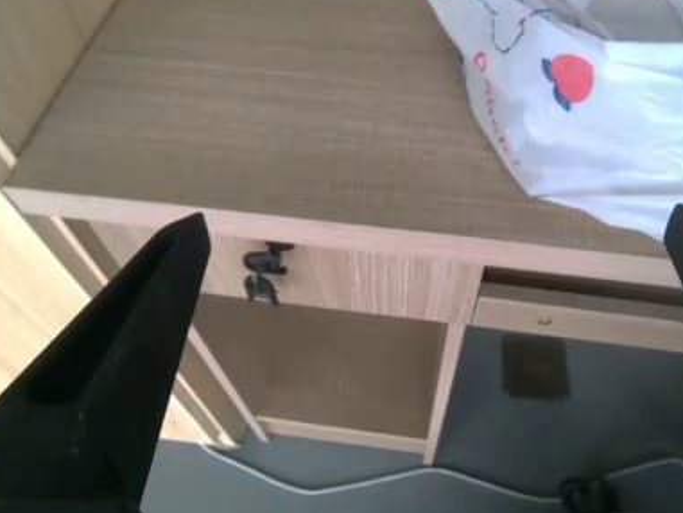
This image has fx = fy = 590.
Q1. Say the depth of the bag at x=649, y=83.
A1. about 285 millimeters

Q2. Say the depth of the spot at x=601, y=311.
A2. about 440 millimeters

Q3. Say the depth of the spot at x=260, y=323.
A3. about 896 millimeters

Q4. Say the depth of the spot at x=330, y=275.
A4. about 460 millimeters

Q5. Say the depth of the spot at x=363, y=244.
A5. about 384 millimeters

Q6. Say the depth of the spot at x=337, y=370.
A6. about 942 millimeters

